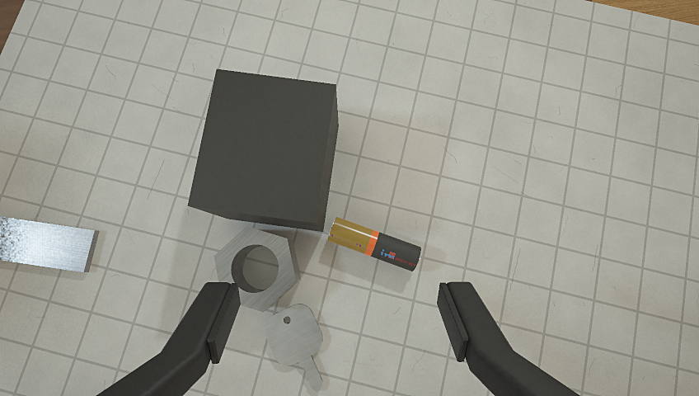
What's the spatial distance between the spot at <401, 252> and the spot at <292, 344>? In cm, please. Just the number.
7.7
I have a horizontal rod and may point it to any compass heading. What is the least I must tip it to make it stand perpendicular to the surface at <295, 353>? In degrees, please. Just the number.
90
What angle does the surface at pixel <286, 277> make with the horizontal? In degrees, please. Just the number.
0
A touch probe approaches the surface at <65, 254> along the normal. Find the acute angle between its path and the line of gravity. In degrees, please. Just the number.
0
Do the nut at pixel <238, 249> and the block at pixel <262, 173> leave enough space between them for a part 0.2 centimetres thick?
Yes.
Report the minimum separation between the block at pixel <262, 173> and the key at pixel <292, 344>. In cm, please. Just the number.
4.1
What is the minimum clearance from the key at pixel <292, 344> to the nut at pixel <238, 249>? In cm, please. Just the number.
0.4
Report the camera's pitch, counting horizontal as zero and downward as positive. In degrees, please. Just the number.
81
